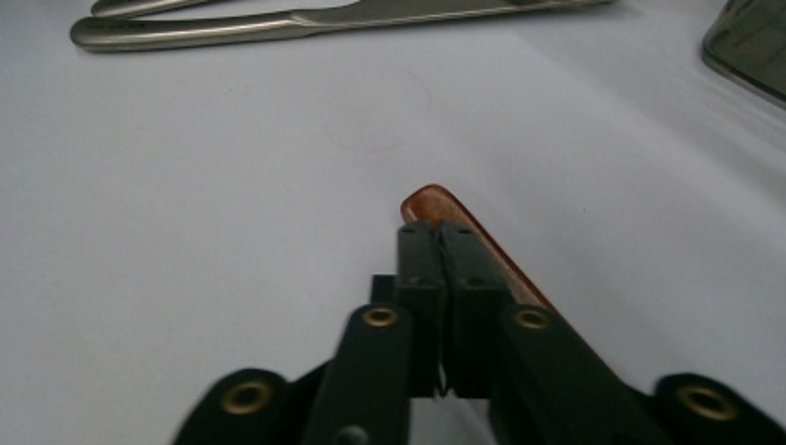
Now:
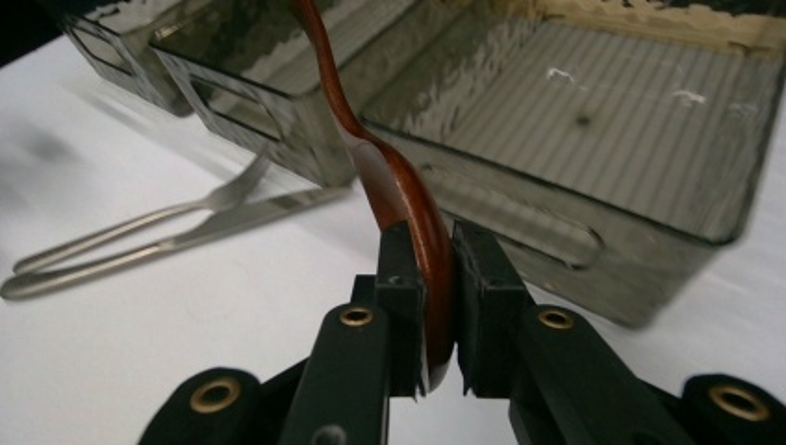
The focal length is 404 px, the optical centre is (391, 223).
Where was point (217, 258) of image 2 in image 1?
[380, 58]
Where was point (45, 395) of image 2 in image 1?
[113, 187]
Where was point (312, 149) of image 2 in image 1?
out of view
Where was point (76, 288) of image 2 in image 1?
[169, 54]
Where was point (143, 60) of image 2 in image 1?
out of view
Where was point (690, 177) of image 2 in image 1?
out of view
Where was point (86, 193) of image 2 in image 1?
out of view
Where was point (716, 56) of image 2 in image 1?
out of view
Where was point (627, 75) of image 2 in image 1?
out of view
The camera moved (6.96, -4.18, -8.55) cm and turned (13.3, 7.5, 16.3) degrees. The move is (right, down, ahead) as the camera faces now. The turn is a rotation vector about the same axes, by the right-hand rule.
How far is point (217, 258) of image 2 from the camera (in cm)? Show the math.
Same point in image 1: (380, 58)
Lens distortion: small
Without the rotation = (380, 58) rotated by (-13.3, -7.5, -16.3) degrees = (298, 173)
Shift in y = 173 - 258 = -85 px
Pixels from centre = 173 - 223 = -50 px
Depth = (focal length × move down - pixels from centre × move ahead) / shift = (404 × (-4.18) - (-50) × (-8.55)) / (-85) = (-1688.72 - 427.5) / (-85) = -2116.22 / (-85) = 24.9 cm
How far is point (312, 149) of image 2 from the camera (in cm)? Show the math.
Same point in image 1: out of view, so can't triangulate
Estimated depth ≈ 23.5 cm
